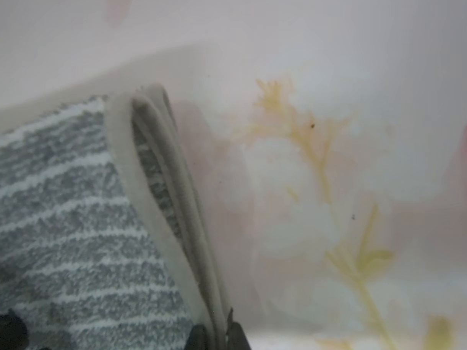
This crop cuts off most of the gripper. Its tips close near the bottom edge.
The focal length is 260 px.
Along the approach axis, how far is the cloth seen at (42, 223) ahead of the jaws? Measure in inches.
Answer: 0.8 in.
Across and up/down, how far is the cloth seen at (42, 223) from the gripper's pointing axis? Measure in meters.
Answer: Left by 0.066 m; up by 0.035 m.
